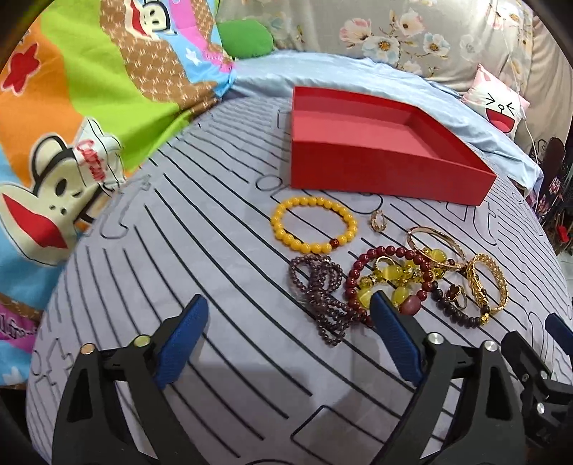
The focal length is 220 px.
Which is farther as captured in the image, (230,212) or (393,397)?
(230,212)

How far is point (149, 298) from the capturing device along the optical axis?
0.125 m

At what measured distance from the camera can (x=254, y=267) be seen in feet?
0.483

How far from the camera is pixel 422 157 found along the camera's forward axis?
0.521 feet

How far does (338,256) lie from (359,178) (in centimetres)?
7.8

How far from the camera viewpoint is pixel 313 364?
0.348ft

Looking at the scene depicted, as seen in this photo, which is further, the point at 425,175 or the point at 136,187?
the point at 136,187

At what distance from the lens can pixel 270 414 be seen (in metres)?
0.086

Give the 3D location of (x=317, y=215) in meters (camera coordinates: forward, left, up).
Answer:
(0.181, -0.026, 0.014)

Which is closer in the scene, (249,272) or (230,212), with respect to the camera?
(249,272)

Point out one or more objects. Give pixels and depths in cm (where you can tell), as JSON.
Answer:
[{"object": "yellow bead bracelet", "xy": [313, 225]}, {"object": "cartoon-print blanket", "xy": [72, 107]}, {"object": "empty red box", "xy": [379, 157], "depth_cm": 16.6}, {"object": "dark purple bead strand", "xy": [322, 297]}, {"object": "red bead bracelet", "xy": [388, 282]}, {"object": "gold bangle", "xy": [487, 282]}]

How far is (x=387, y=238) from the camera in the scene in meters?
0.167

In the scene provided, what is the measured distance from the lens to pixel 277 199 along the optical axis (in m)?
0.192

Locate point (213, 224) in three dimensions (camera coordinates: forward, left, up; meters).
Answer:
(0.170, 0.058, 0.006)

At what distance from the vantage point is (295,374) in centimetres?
10.2

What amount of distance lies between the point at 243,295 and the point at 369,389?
9.7 cm

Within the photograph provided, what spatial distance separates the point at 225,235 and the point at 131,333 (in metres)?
0.103

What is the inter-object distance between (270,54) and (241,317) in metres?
1.261
